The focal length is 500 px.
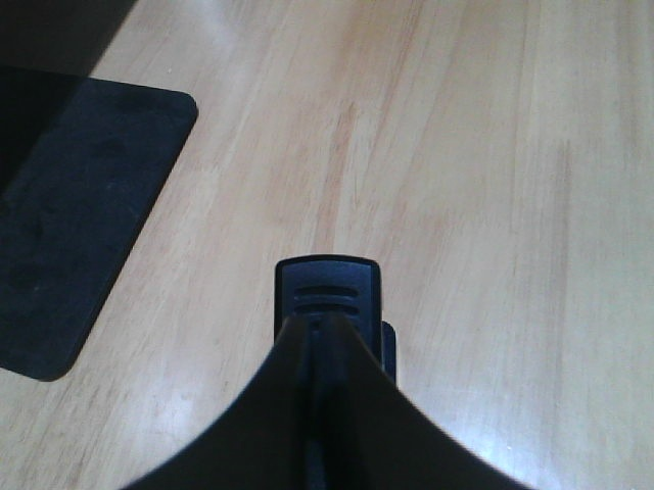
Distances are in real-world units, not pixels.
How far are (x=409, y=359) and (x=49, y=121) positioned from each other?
0.275 m

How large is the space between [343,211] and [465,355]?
0.304 ft

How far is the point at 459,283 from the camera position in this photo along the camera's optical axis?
23.3 cm

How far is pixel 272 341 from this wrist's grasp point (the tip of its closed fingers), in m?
0.122

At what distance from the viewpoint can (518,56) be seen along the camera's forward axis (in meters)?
0.296

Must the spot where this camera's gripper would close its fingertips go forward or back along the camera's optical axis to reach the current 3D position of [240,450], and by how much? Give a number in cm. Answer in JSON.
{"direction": "back", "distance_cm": 5.5}

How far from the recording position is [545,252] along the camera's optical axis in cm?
23.3

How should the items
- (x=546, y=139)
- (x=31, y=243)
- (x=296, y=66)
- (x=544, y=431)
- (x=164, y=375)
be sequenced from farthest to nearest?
(x=296, y=66) > (x=31, y=243) > (x=546, y=139) > (x=164, y=375) > (x=544, y=431)

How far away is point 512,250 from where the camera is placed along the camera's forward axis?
0.236 m

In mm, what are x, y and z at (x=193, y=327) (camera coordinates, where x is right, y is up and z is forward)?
(-59, -50, 250)

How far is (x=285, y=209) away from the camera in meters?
0.272

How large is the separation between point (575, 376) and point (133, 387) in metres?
0.196

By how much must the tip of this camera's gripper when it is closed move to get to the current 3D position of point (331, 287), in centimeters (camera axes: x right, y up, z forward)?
(0.5, 1.2, 2.8)

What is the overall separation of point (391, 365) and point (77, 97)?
10.77 inches

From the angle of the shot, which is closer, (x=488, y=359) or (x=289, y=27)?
(x=488, y=359)

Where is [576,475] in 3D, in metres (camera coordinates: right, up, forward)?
(0.099, -0.093, 0.190)

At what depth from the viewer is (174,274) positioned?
266 mm

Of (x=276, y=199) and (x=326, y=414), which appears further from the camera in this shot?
(x=276, y=199)

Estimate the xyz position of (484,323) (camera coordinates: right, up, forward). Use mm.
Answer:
(76, -42, 222)

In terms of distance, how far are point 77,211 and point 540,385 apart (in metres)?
0.255

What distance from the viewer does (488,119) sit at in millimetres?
276

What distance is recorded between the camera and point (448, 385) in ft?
0.698

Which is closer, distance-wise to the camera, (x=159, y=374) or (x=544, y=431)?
(x=544, y=431)

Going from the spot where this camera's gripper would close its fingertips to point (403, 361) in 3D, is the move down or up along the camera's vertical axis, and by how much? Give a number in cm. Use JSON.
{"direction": "down", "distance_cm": 2.9}

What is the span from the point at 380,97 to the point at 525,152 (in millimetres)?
89

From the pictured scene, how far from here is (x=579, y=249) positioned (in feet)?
0.756

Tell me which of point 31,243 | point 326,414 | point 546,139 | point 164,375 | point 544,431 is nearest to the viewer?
point 326,414
